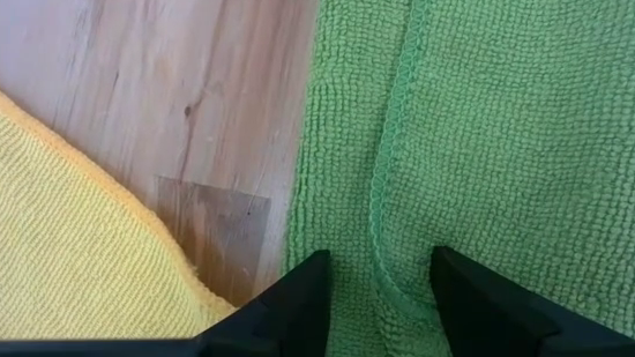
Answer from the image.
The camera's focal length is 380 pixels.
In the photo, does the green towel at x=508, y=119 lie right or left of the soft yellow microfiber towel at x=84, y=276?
right
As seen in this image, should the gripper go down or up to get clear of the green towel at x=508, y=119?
down
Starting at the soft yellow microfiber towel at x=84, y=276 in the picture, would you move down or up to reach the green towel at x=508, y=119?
up
